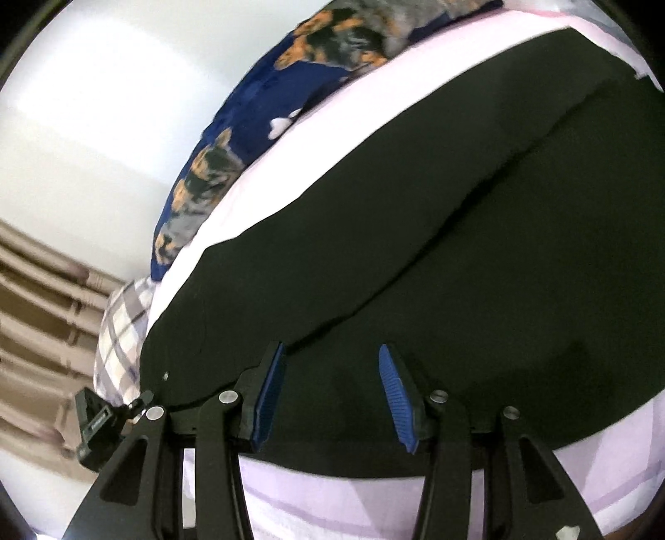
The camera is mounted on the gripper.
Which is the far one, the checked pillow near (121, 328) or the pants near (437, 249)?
The checked pillow.
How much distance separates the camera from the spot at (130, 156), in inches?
18.4 in.
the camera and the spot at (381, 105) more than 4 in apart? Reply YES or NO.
YES.
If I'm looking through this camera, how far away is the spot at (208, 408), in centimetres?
6.7 cm.
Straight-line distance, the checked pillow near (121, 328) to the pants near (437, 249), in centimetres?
91.2 cm.
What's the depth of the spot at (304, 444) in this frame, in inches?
5.5 in.
